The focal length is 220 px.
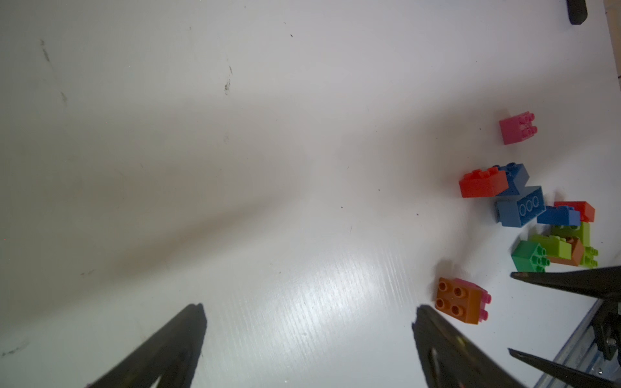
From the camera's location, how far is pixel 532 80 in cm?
32.5

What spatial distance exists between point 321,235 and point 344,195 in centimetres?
3.9

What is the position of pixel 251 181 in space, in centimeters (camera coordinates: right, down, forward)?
(-4.4, -0.8, 16.4)

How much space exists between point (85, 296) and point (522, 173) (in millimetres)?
401

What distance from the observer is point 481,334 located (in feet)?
0.839

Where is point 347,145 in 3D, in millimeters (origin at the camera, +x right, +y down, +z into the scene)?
(34, -41, 196)

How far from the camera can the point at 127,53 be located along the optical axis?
0.455 ft

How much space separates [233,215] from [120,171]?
0.236 ft

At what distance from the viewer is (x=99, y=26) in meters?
0.134

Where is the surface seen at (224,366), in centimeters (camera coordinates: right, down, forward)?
(-6.0, 11.4, 15.1)

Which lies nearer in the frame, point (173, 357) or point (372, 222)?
point (173, 357)

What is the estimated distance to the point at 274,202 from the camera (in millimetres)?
169

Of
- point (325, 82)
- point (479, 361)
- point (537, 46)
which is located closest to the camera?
point (479, 361)

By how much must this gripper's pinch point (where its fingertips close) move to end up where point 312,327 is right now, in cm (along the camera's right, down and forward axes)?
(0.2, 5.2, 8.1)

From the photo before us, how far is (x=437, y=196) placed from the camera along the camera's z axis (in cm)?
23.8

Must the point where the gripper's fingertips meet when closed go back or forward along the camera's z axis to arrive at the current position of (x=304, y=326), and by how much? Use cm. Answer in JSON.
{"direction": "forward", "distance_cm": 7.9}

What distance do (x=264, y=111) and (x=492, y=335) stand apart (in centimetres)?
35.3

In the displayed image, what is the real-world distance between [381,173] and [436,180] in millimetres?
76

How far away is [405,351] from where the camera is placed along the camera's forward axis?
212 millimetres

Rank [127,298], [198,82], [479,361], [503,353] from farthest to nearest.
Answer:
[503,353] → [198,82] → [127,298] → [479,361]

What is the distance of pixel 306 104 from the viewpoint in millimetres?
183

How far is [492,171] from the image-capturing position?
0.237 m

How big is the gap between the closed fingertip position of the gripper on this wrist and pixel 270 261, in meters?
0.077

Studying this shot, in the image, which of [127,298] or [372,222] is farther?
[372,222]

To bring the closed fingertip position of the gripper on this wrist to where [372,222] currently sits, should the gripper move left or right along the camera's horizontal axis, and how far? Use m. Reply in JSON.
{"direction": "right", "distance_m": 0.058}

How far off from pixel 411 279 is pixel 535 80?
0.359 m
